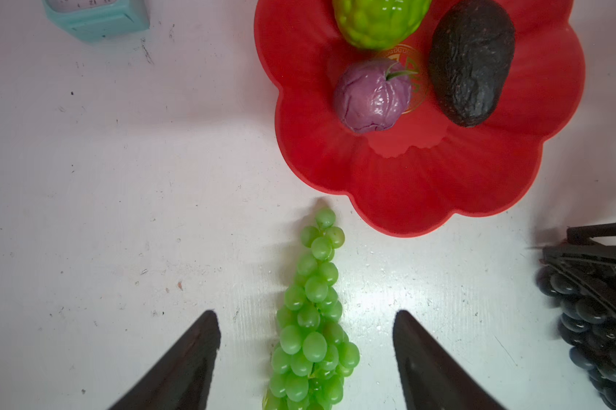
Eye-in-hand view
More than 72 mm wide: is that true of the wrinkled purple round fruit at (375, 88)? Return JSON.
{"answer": false}
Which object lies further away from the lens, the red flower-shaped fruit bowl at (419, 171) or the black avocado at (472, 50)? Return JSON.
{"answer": "red flower-shaped fruit bowl"}
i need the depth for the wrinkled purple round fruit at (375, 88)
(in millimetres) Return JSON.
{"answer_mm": 176}
